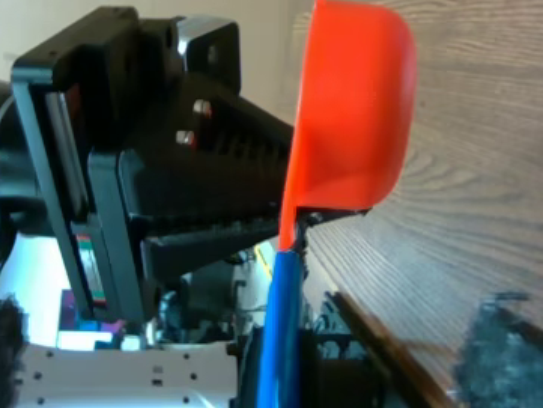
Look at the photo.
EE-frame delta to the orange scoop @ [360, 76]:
Right by 2.8 cm, up by 3.6 cm, forward by 4.9 cm
